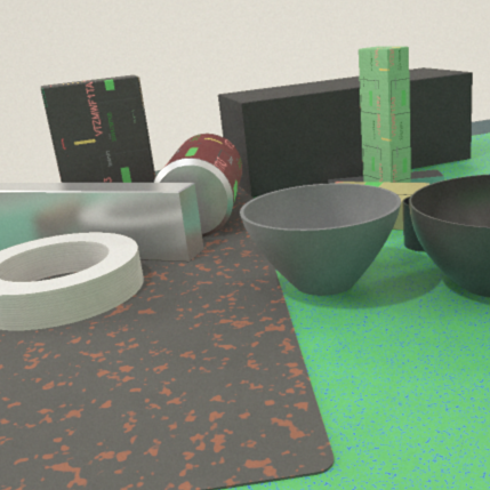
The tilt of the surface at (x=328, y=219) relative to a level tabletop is 61°.
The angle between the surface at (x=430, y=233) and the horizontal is 79°.
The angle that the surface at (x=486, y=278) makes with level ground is 56°.
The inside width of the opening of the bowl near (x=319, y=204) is 95 mm.
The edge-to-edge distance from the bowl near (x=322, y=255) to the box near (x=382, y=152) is 138 mm.
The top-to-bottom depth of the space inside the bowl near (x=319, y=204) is 51 mm.
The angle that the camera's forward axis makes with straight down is 71°.
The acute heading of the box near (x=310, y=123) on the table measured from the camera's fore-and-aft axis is 77°.
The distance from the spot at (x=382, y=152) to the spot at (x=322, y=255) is 238 mm.
